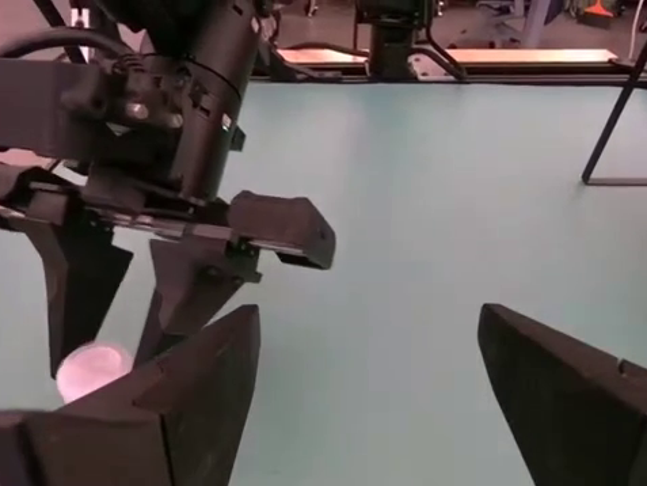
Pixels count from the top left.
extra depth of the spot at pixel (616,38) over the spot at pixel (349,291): 2862 millimeters
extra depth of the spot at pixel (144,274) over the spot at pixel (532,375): 242 millimeters
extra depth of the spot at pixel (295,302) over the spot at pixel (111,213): 122 millimeters
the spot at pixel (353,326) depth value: 291 millimeters
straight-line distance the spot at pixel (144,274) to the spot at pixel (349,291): 152 millimeters
